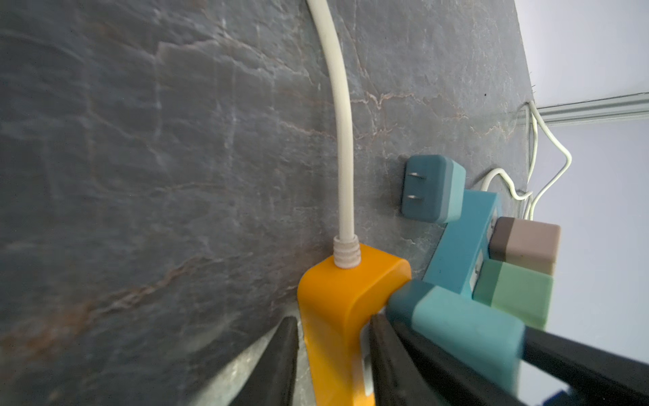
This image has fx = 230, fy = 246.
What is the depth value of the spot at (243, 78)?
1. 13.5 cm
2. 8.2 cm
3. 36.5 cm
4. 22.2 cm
2
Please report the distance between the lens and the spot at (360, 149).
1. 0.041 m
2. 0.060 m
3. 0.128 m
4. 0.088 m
3
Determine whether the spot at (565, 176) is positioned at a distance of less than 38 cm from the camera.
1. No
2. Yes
1
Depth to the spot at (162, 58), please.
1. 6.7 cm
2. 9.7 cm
1
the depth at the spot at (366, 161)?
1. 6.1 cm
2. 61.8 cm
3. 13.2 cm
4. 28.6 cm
3
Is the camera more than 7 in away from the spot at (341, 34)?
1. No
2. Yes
1
